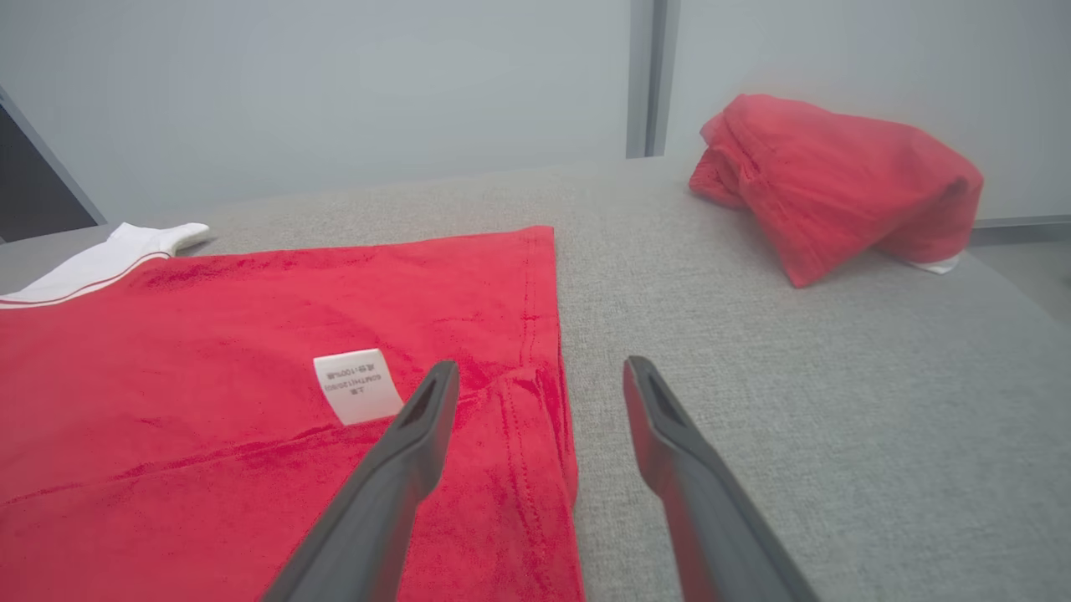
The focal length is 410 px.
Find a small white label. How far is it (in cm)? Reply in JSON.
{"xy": [351, 373], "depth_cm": 15.0}
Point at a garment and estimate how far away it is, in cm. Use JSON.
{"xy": [849, 182], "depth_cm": 20.9}
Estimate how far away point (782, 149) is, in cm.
22.4
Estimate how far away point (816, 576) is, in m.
0.131
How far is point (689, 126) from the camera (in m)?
0.652
